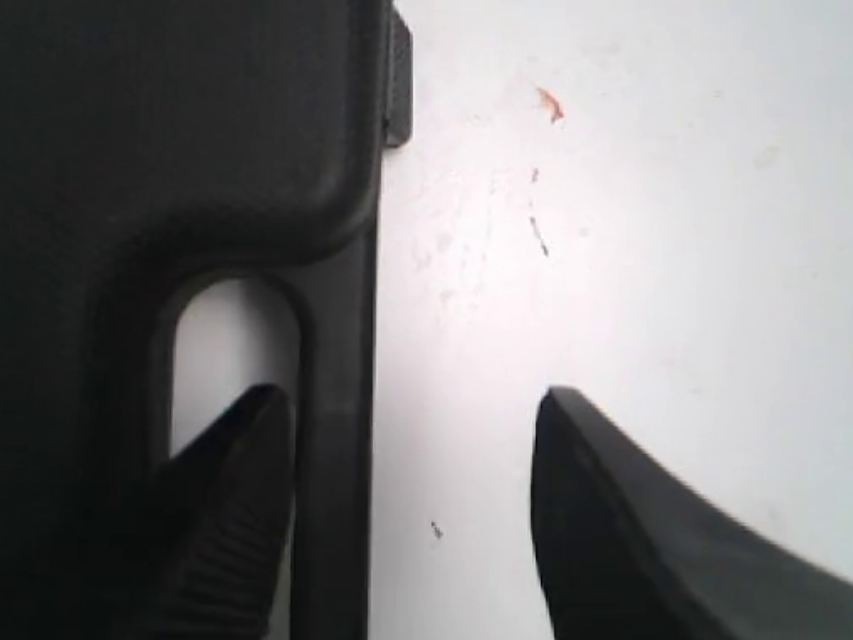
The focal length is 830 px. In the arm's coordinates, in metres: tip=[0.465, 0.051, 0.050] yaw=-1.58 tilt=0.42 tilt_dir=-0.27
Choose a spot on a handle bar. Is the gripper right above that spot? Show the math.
Handle bar: pixel (334, 445)
Going straight down, the gripper lands at: (389, 453)
Offset right in the image ≈ -0.010 m
Offset up in the image ≈ 0.002 m
Image right, in the arm's axes = (cos(yaw), sin(yaw)) = (cos(-1.58), sin(-1.58)) = (-0.009, -1.000)
Image up, in the arm's axes = (-sin(yaw), cos(yaw)) = (1.000, -0.009)
Move = offset right × image right + offset up × image up = -0.010 × (-0.009, -1.000) + 0.002 × (1.000, -0.009) = (0.002, 0.010) m
Goal = tip + move = (0.465, 0.051) + (0.002, 0.010) = (0.467, 0.061) m
Distance to move = √(0.002² + 0.010²) = 0.010 m
Lined up (within 0.02 m)? 0.010 < 0.02, so yes
